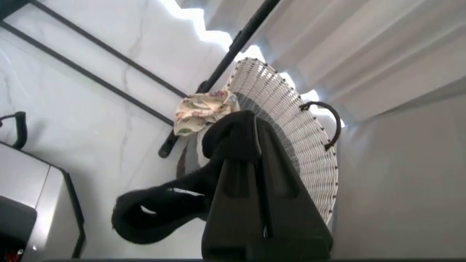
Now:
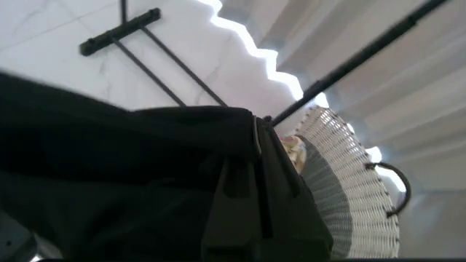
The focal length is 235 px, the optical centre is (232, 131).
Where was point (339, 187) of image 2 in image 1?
[282, 134]
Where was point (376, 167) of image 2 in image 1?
[311, 107]
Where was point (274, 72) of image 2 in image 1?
[205, 32]
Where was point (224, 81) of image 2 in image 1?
[151, 51]
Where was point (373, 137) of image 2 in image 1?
[307, 81]
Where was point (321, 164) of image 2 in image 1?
[262, 116]
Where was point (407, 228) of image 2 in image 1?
[348, 156]
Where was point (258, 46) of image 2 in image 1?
[181, 6]
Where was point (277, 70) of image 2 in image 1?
[207, 29]
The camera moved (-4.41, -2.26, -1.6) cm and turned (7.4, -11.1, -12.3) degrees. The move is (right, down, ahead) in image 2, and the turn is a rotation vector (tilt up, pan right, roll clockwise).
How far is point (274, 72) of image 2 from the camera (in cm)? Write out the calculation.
In image 1: (205, 32)
Lens distortion: small
With the camera's turn undone = (205, 32) rotated by (-7.4, 11.1, 12.3) degrees = (268, 67)
Disparity in x = 268 - 274 = -6 px, too small to triangulate
Depth by eye: about 126.6 cm
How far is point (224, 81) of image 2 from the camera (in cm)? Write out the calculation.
In image 1: (151, 51)
Lens distortion: small
With the camera's turn undone = (151, 51) rotated by (-7.4, 11.1, 12.3) degrees = (215, 76)
Disparity in x = 215 - 224 = -9 px, too small to triangulate
Depth by eye: about 112.8 cm
